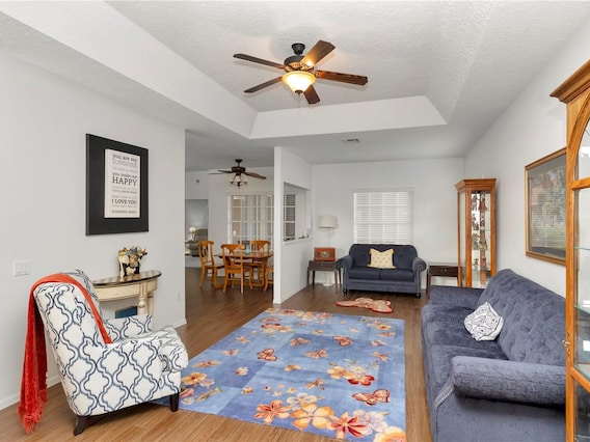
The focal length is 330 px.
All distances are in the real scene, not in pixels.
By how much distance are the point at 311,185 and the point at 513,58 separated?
521 centimetres

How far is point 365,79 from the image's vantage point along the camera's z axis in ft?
9.07

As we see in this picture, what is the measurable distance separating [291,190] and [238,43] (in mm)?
4639

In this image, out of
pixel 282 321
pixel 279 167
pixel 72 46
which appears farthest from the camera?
pixel 279 167

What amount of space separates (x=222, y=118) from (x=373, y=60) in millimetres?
2015

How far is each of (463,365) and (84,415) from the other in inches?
92.8

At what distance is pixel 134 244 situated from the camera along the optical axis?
3758mm

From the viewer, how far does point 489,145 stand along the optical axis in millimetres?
4431

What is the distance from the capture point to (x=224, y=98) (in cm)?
411

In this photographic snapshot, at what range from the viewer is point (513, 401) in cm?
160

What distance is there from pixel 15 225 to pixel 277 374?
96.6 inches

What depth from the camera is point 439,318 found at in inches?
122

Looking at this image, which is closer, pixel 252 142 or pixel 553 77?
pixel 553 77

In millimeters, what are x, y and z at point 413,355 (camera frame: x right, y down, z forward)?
(1223, 1379, 3351)

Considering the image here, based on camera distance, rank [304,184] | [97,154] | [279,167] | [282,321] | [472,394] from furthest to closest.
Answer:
[304,184]
[279,167]
[282,321]
[97,154]
[472,394]

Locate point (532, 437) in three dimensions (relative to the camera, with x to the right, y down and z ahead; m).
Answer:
(1.22, 1.11, 1.65)

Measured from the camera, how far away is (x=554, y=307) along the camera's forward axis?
1.97 m

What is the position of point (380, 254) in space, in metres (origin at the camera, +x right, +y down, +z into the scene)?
(1.73, 0.68, 6.59)

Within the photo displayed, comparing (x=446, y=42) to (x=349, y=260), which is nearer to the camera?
(x=446, y=42)

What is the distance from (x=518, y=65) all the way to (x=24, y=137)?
4011 millimetres

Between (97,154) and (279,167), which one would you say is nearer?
(97,154)

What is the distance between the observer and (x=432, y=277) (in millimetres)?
6588

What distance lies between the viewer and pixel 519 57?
248 cm
